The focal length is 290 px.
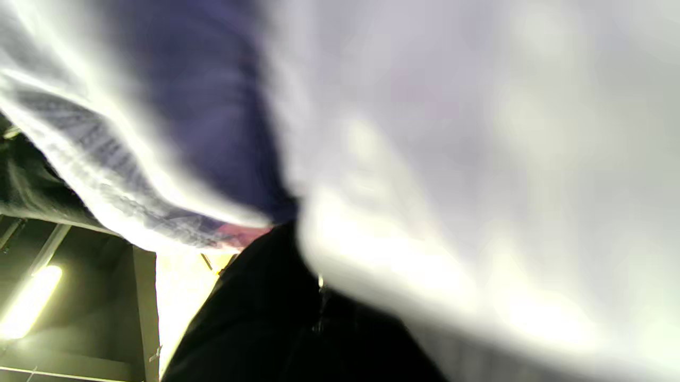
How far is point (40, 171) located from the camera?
143mm

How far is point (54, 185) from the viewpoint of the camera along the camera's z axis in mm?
148

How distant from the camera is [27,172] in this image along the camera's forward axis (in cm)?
14.1
